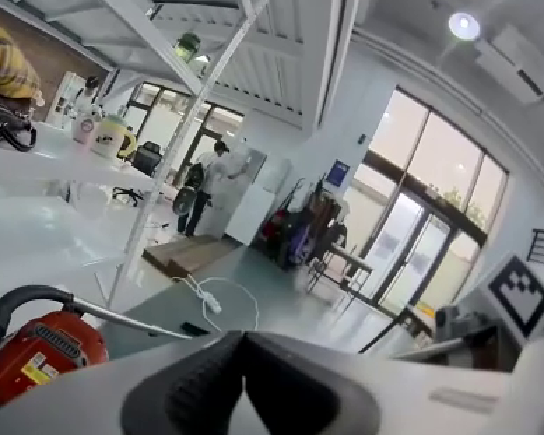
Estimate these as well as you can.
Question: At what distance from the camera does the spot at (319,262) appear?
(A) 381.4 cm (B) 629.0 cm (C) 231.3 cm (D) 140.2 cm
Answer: A

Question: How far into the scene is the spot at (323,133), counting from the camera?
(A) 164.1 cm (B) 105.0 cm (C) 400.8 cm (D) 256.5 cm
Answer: C

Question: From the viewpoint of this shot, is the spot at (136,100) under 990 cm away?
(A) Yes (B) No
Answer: A

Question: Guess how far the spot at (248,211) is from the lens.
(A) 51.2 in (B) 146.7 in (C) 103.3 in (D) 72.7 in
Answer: B

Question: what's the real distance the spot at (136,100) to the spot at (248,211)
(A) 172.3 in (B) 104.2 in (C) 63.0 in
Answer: A

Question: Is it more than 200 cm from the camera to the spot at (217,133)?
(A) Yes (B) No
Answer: A

